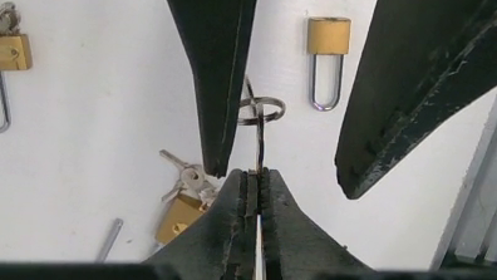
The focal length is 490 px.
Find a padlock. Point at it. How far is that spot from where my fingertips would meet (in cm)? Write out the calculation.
Where the fingertips would meet: pixel (259, 179), depth ≈ 14.9 cm
Padlock: pixel (187, 209), depth ≈ 40.5 cm
Forward = object depth − fingertip depth = 40.5 − 14.9 = 25.6 cm
Right of the fingertips ≈ -5.9 cm
Down from the fingertips ≈ 5.6 cm
Total distance = √(forward² + right² + down²) = √(25.6² + (-5.9)² + 5.6²) = 26.9 cm
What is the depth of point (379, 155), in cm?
10.3
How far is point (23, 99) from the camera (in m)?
0.384
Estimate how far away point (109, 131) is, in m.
0.396
